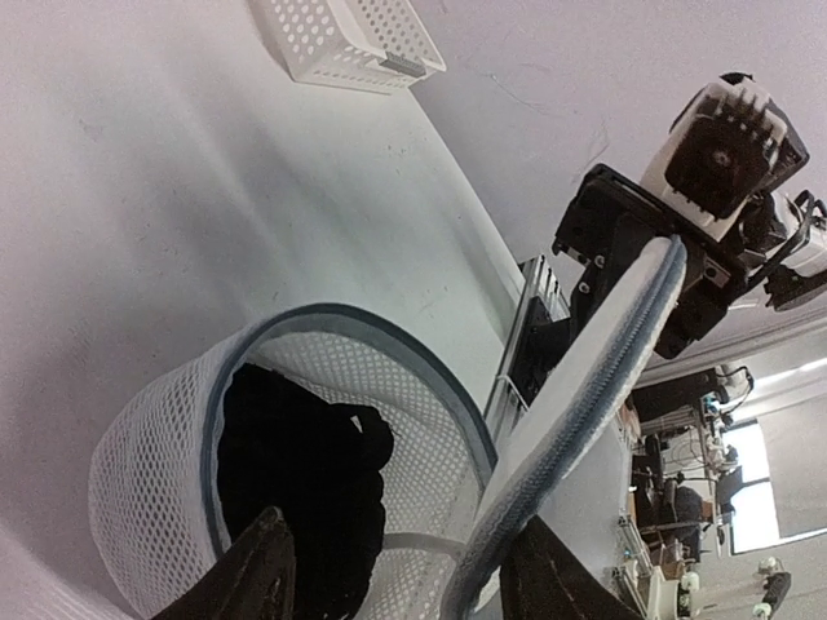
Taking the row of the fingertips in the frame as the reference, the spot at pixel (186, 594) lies below it.
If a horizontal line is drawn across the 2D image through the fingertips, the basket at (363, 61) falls above it.
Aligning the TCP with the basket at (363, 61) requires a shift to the left.
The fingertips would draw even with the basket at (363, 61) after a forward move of 16 inches.
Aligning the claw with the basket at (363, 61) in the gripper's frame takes 2 inches left and 5 inches up.
